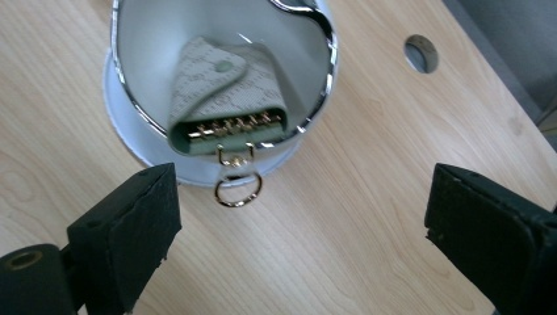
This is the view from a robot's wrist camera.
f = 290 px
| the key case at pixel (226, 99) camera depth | 150 mm. |
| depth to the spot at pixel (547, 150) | 362 mm. |
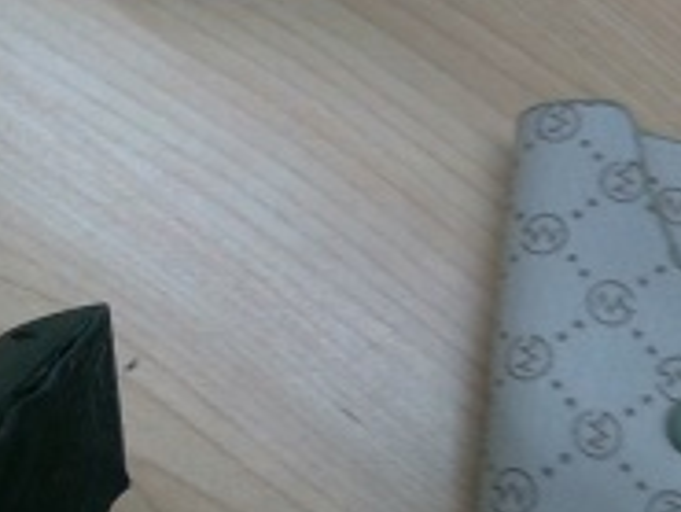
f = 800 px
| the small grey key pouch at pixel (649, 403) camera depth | 136 mm. |
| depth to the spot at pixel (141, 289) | 162 mm. |
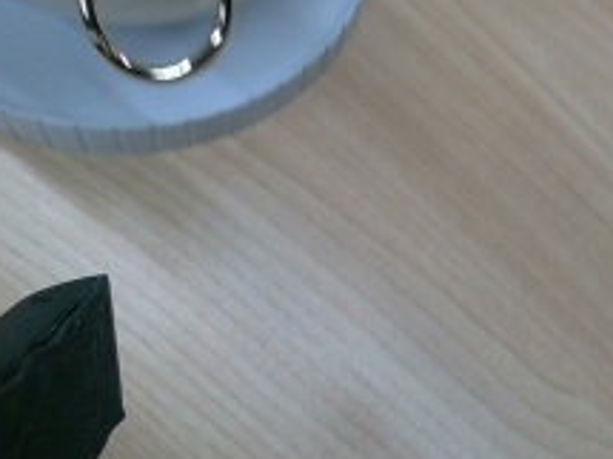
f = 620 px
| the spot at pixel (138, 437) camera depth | 164 mm. |
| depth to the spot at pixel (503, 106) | 214 mm. |
